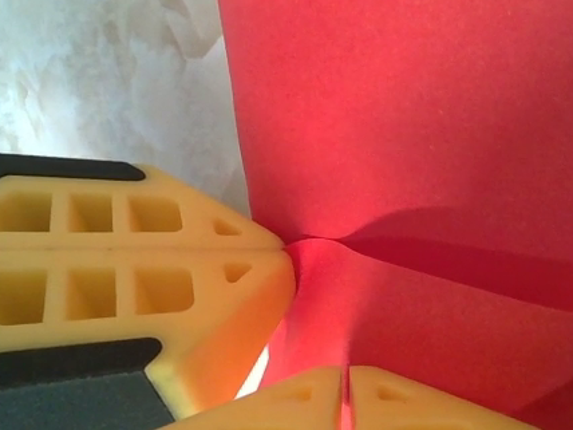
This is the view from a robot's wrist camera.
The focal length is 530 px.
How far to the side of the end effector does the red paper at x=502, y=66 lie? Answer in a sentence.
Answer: For the fingers to line up with the red paper at x=502, y=66, the hand should shift 2.2 cm right.
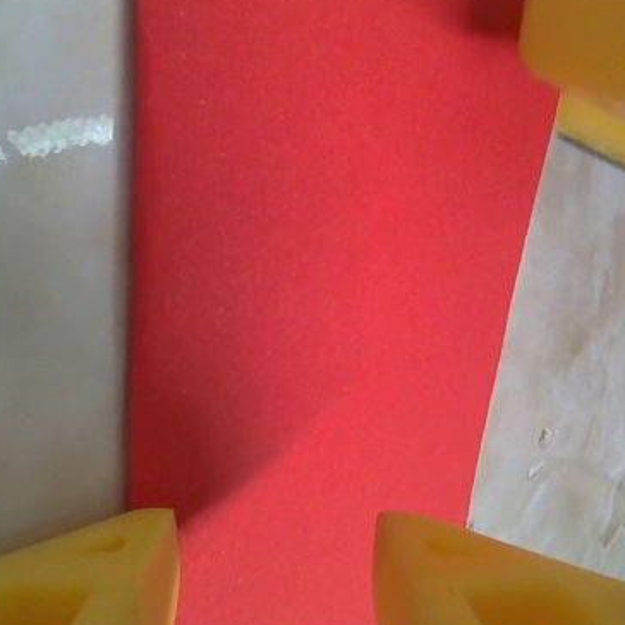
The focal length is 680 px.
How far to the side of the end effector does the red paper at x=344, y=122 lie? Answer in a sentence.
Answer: For the fingers to line up with the red paper at x=344, y=122, the hand should shift 1.0 cm right.
